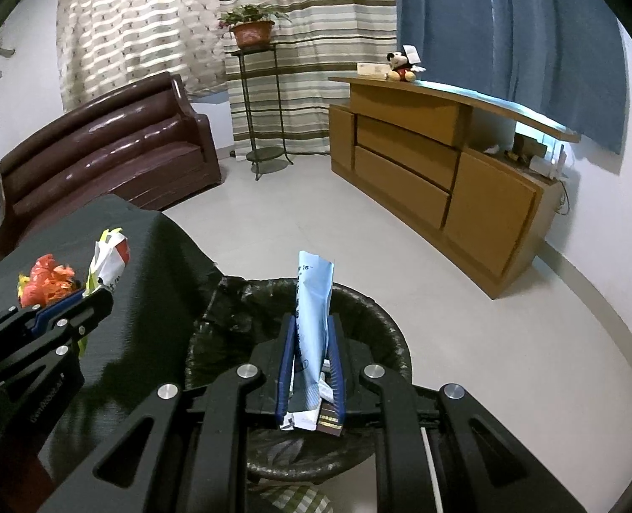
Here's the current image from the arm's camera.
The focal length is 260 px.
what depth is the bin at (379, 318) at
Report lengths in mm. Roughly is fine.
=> 280
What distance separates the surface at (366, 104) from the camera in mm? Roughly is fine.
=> 1042
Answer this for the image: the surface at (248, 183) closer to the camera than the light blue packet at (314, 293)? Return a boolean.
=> False
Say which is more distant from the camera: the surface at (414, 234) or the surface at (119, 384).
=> surface at (414, 234)
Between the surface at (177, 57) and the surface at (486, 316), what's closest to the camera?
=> surface at (486, 316)
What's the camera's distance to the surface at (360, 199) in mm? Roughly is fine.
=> 1406
